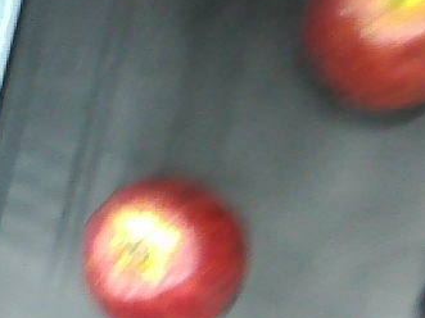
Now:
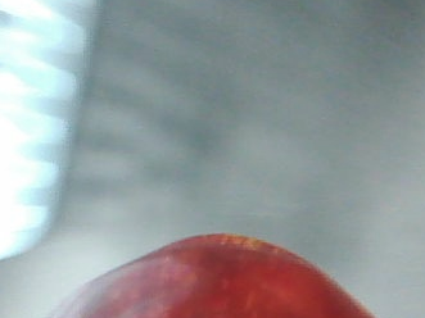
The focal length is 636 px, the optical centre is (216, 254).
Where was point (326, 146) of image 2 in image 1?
[138, 133]
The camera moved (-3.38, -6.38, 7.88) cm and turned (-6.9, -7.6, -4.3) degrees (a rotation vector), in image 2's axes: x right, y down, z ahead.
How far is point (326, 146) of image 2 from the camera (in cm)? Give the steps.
In image 1: (138, 133)
Lens distortion: small
Without the rotation = (138, 133) rotated by (6.9, 7.6, 4.3) degrees = (234, 50)
Shift in y = 50 - 146 = -96 px
Pixels from centre = 50 - 254 = -204 px
Depth = (focal length · move down - pixels from centre · move ahead) / shift = (636 · (-6.38) - (-204) · 7.88) / (-96) = (-4057.68 - (-1607.52)) / (-96) = -2450.16 / (-96) = 25.5 cm
